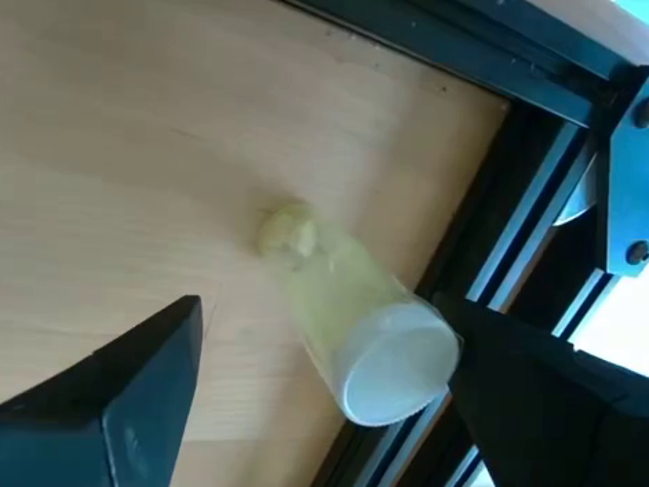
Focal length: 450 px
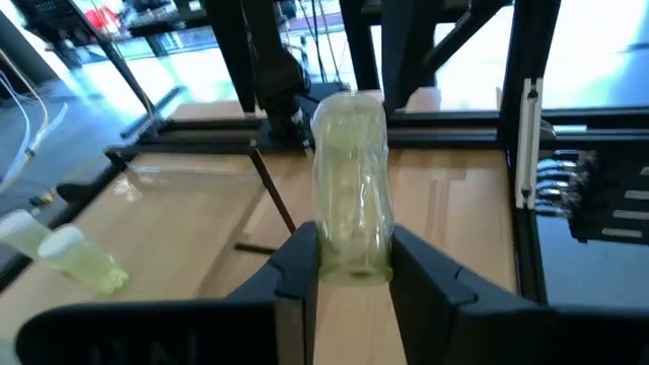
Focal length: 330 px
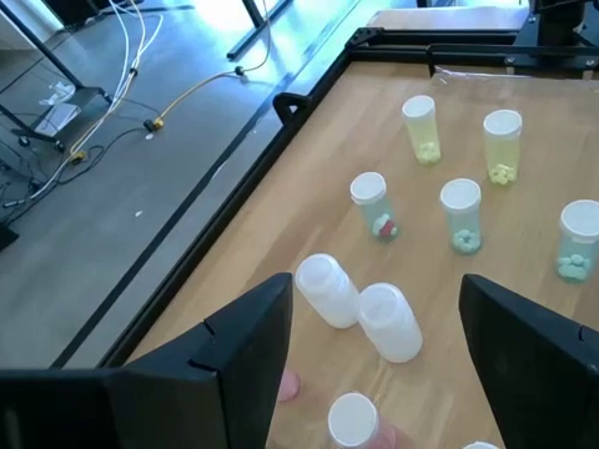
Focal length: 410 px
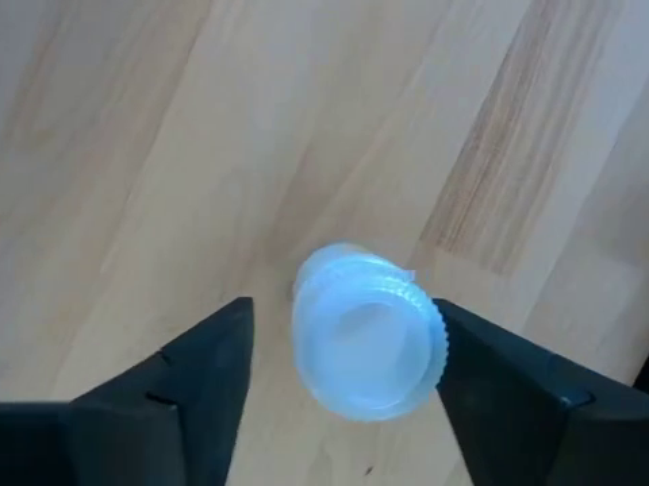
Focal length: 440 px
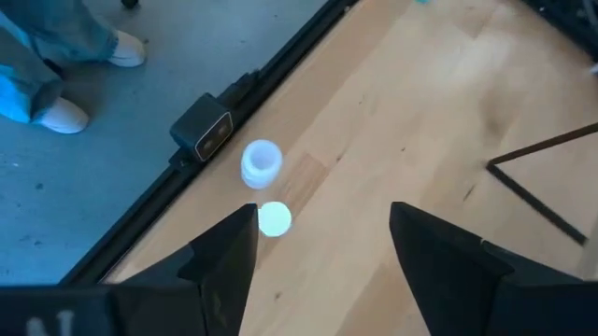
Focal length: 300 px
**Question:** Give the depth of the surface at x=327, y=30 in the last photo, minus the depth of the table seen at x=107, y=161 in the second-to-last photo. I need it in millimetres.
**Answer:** 213 mm

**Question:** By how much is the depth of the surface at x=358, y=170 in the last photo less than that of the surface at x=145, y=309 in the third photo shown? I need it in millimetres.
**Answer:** 262 mm

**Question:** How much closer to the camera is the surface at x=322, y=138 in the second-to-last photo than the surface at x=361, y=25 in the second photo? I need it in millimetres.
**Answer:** 762 mm

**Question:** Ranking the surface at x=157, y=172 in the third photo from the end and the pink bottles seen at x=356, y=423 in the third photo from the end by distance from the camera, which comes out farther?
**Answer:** the surface at x=157, y=172 in the third photo from the end

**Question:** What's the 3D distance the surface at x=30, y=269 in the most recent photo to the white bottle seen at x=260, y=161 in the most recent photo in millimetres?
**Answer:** ~1107 mm

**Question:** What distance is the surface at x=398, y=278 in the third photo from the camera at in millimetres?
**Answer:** ~311 mm

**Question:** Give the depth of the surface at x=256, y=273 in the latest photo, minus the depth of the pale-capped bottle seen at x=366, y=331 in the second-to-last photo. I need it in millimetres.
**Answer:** 184 mm

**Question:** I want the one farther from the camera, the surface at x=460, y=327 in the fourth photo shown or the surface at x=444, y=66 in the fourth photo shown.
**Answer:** the surface at x=444, y=66 in the fourth photo shown

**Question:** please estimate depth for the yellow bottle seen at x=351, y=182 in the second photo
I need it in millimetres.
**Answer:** ~104 mm

